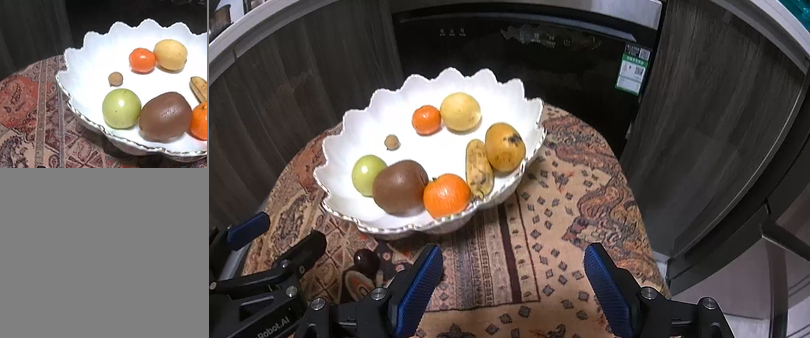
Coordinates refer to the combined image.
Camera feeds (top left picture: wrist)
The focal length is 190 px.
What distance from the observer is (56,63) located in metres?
0.391

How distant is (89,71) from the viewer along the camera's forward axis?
0.969 ft

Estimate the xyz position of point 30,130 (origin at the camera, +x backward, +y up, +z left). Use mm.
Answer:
(-255, -66, 110)

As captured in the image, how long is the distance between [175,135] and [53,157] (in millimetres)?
153

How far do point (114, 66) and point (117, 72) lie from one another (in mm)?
33

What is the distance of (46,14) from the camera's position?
21.96 inches

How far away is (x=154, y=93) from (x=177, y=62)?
2.72 inches

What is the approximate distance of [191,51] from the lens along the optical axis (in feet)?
1.059

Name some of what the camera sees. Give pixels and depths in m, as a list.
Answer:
- apple [121,109]: 0.211 m
- bowl [83,71]: 0.286 m

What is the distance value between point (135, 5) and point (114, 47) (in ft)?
0.681

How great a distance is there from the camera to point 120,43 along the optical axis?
343mm

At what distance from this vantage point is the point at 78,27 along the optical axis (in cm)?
59.3

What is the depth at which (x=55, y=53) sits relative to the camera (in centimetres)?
64.4

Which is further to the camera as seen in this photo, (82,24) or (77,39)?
(77,39)

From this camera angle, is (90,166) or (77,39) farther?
(77,39)

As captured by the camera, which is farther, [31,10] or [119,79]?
[31,10]

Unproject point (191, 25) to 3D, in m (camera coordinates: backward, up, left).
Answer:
(-0.428, 0.161, -0.221)

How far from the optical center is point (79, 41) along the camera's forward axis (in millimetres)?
631
